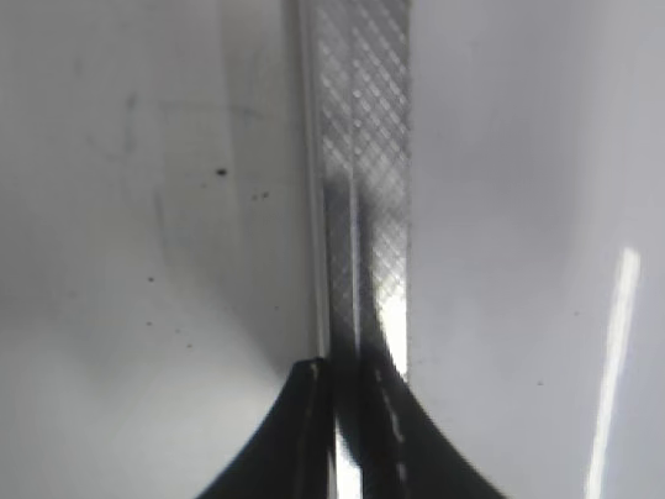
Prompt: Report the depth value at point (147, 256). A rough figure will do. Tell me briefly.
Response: Close to 107 millimetres.

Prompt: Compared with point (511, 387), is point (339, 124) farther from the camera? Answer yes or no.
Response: No.

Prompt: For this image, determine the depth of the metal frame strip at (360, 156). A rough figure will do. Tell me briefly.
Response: Roughly 104 millimetres from the viewpoint.

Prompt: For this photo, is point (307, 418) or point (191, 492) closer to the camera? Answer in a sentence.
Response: Point (307, 418) is the nearer one.

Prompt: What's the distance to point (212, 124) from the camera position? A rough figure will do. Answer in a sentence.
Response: That's 102 millimetres.

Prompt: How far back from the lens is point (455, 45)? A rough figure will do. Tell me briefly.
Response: Estimated at 103 millimetres.

